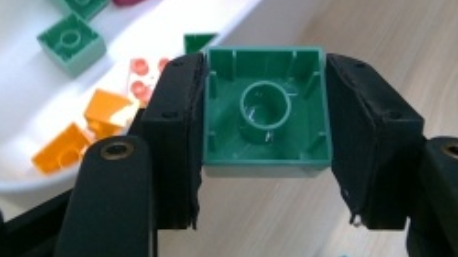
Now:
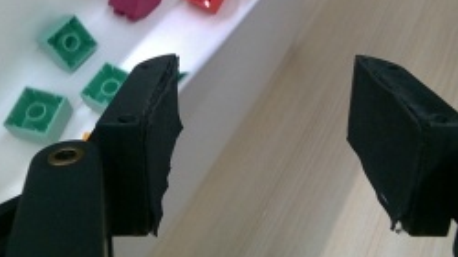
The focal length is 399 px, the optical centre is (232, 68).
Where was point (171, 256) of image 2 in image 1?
hidden
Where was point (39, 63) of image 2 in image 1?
[47, 14]
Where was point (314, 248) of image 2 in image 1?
[325, 225]
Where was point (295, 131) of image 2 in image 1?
hidden
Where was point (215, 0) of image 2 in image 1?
out of view
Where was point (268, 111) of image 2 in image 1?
hidden
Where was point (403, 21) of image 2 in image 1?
[430, 0]
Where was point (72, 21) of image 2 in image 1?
out of view
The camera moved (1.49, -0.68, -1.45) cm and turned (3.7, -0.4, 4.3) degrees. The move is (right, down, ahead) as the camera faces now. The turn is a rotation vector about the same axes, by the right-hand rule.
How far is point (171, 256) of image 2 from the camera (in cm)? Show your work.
In image 1: hidden, so can't triangulate
Depth by eye ≈ 24.6 cm
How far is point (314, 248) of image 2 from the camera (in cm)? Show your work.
In image 1: (325, 225)
Lens distortion: small
With the camera's turn undone = (325, 225) rotated by (-3.7, 0.4, -4.3) degrees = (343, 248)
Parallax in x = 343 - 314 = 29 px
Pixels from centre = 343 - 232 = 111 px
Depth = (focal length · move right - pixels from centre · move ahead) / parallax = (399 · 1.49 - 111 · (-1.45)) / 29 = (594.51 - (-160.95)) / 29 = 755.46 / 29 = 26.1 cm
